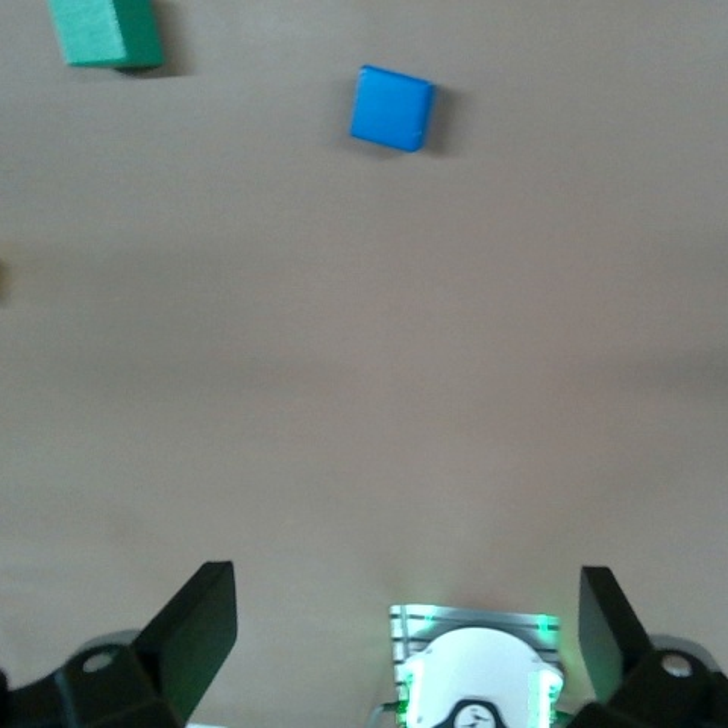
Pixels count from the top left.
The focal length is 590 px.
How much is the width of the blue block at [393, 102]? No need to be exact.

Approx. 54 millimetres

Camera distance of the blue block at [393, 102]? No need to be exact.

Approx. 417 millimetres

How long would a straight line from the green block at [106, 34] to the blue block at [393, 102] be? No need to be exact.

Approx. 216 millimetres

